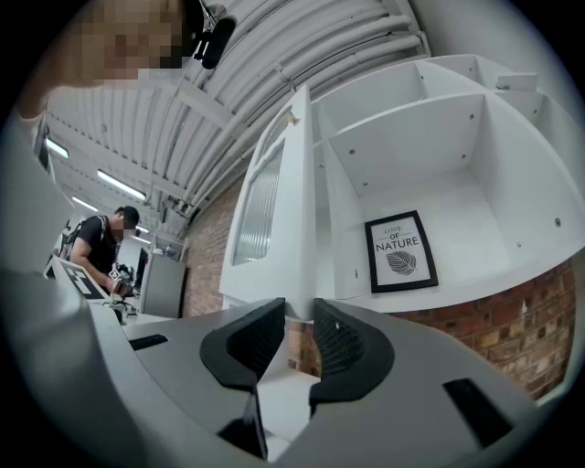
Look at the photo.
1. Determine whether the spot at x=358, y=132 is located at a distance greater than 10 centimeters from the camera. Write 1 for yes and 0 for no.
1
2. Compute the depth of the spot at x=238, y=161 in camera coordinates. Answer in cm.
Looks like 131.6 centimeters.
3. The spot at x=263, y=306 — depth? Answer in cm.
9.3 centimeters.
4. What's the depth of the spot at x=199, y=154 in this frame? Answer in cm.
It's about 157.8 centimeters away.
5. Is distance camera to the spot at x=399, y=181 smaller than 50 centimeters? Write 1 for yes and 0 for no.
1
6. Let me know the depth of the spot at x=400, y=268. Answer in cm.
The depth is 27.5 centimeters.
